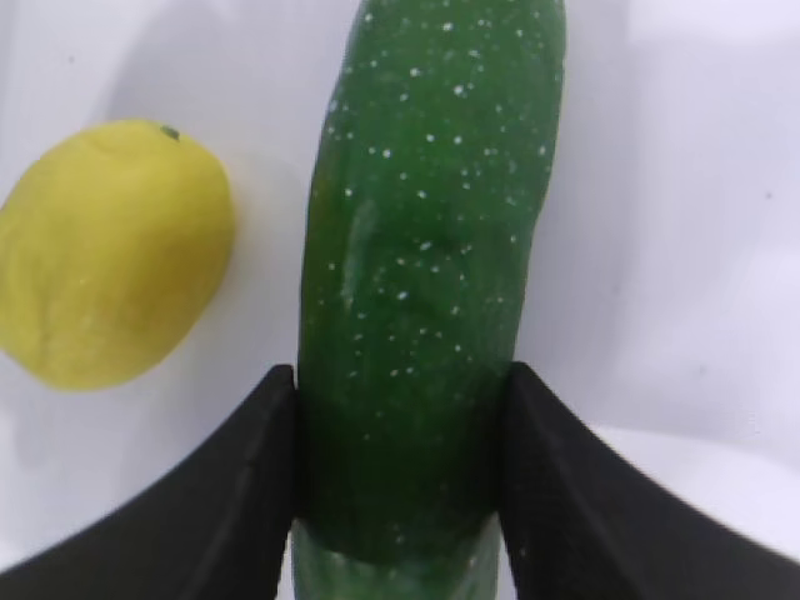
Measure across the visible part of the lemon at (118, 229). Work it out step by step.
Actual size ≈ 5.9 cm
Endpoints: (118, 121), (118, 384)
Apparent size = 384 - 121 = 263 px
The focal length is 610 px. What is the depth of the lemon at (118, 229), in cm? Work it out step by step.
Depth = focal length · actual size / apparent size = 610 · 5.9 / 263 = 13.7 cm
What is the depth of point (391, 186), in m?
0.09
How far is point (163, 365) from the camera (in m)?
0.17
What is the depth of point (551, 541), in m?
0.08
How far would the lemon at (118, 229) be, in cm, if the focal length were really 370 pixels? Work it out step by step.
Depth = focal length · actual size / apparent size = 370 · 5.9 / 263 = 8.3 cm
